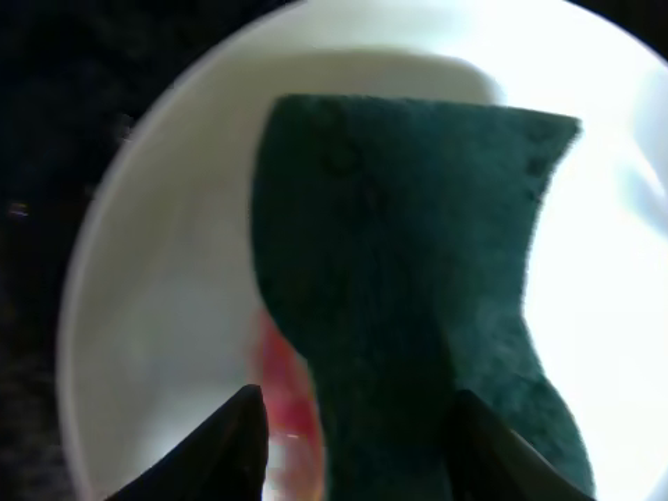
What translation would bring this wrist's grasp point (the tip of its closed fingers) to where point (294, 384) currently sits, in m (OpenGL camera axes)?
(-0.014, -0.002, -0.027)

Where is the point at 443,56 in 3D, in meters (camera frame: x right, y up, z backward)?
(0.031, 0.056, -0.128)

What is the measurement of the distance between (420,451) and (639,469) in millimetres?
91

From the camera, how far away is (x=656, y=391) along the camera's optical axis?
13.3cm

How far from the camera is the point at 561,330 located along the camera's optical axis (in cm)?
13.1

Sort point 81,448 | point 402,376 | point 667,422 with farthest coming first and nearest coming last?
point 667,422 → point 81,448 → point 402,376

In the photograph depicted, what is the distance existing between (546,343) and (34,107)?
0.15 m

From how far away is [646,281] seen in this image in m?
0.13

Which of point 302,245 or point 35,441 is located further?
point 35,441

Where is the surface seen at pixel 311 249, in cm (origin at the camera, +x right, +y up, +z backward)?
(-0.5, 0.0, -9.3)

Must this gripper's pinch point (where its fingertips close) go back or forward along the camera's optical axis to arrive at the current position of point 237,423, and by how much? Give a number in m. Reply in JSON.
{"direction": "back", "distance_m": 0.019}

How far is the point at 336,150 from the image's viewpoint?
9.3 centimetres

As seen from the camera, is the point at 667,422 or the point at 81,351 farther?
the point at 667,422

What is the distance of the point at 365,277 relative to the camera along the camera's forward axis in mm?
91

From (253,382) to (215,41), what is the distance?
0.09m

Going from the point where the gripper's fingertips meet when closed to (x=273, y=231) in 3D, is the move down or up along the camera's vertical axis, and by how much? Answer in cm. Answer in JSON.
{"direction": "up", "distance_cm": 3.8}

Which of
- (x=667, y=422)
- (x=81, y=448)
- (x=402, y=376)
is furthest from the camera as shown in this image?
(x=667, y=422)

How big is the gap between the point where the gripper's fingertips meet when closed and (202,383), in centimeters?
4.8

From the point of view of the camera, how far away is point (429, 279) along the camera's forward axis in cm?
9.2

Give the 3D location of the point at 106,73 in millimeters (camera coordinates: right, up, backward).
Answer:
(-60, 47, -122)

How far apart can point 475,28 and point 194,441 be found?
0.396 feet

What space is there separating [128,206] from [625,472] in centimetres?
16.1

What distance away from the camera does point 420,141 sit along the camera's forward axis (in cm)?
9.3

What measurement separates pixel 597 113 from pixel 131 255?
0.14 metres

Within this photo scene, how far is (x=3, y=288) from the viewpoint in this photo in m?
0.12

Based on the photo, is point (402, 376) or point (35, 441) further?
point (35, 441)

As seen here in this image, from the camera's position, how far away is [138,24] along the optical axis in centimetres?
12.3
